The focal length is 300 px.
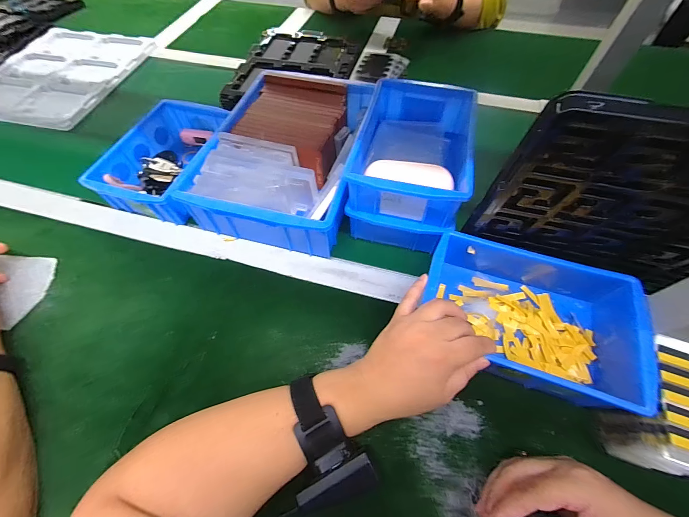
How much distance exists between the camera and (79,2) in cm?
82.5

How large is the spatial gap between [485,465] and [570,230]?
23.5 centimetres

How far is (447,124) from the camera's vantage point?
409 mm

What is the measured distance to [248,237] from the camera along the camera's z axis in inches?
16.18

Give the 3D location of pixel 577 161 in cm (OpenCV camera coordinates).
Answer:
(16.9, -7.1, 21.6)

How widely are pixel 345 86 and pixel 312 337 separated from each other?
1.245 feet

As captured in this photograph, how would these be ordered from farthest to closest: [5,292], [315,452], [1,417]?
[5,292] > [1,417] > [315,452]

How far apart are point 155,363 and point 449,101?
48.5 centimetres

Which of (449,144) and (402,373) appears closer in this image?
(402,373)

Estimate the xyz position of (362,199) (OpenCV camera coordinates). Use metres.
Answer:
(0.021, -0.067, 0.340)

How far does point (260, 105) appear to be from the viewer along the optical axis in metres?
0.457

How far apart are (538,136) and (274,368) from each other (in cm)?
31.8

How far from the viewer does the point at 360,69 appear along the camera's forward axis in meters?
0.620

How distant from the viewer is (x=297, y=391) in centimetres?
25.9

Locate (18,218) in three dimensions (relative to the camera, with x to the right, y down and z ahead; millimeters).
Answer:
(-484, -59, 443)

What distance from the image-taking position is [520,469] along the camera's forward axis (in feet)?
0.806

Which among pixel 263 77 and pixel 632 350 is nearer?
pixel 632 350

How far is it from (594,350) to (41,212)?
0.766m

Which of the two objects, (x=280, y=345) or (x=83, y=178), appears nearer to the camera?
(x=280, y=345)

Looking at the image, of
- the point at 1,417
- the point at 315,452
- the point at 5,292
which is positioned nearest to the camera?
the point at 315,452

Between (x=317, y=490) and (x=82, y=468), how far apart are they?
0.225 m

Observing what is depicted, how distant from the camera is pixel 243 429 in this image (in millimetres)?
237

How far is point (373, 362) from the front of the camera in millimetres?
264
